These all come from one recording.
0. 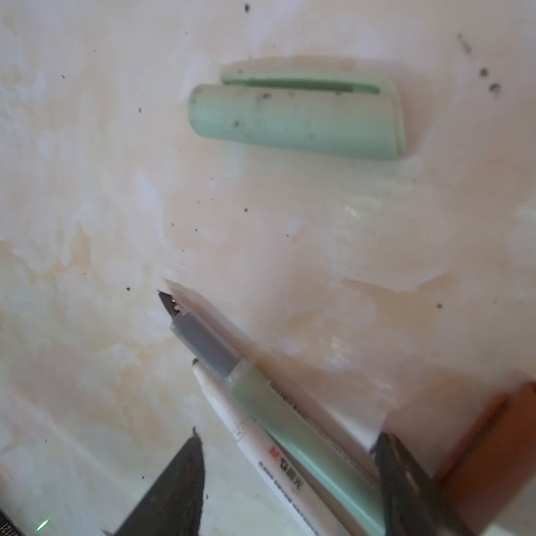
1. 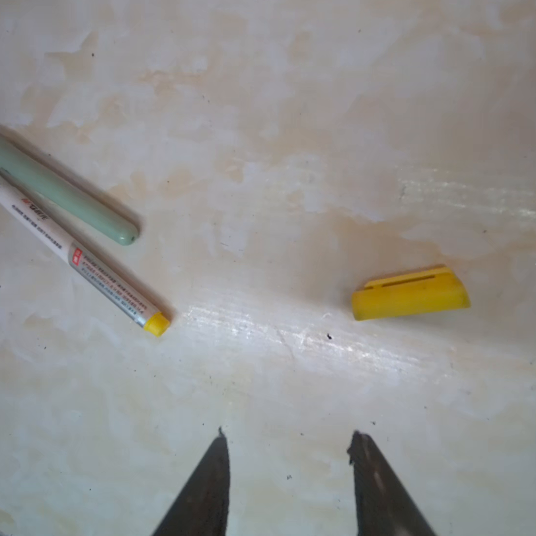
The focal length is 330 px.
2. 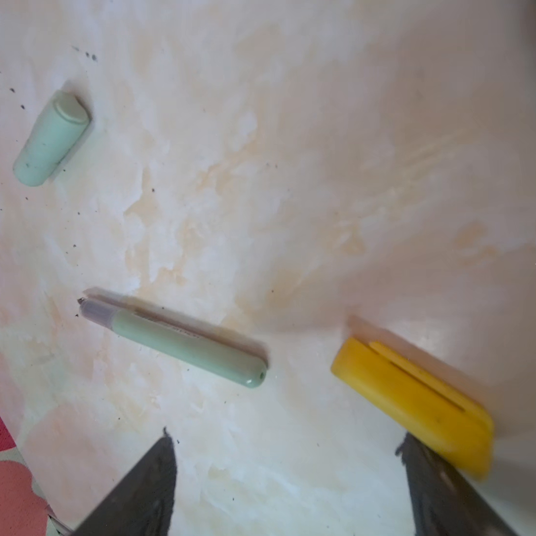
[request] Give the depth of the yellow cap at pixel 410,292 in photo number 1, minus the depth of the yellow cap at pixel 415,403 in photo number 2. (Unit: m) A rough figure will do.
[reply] 0.04 m
